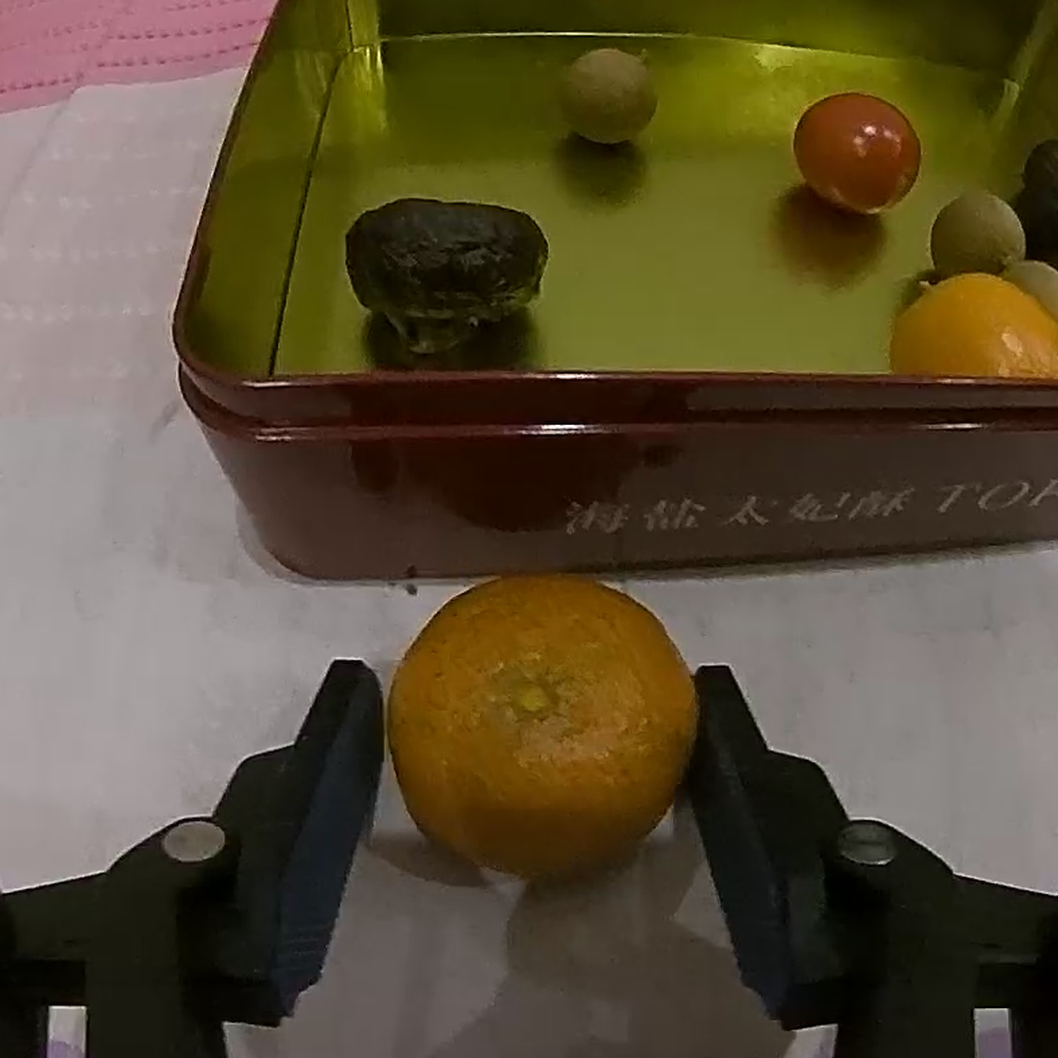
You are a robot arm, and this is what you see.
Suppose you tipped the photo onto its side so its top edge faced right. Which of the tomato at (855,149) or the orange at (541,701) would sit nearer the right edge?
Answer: the tomato
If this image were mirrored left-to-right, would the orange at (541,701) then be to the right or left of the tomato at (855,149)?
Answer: right
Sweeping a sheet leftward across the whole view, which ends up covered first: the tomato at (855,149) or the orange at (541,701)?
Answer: the tomato
